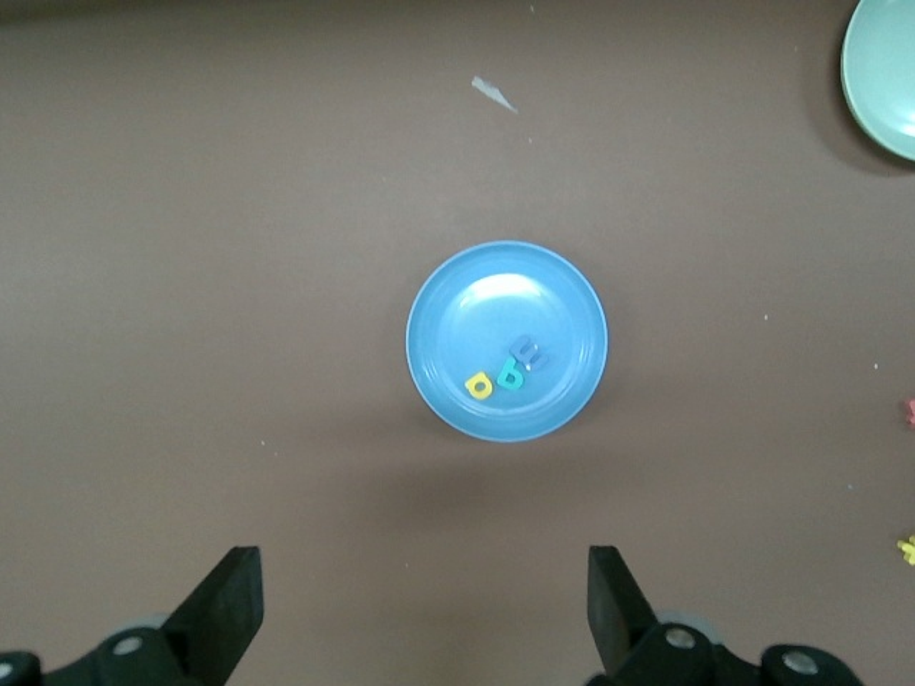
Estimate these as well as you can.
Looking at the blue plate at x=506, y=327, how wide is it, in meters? I'd put it at 0.198 meters.
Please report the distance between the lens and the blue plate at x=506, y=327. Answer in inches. Close to 22.2 inches.
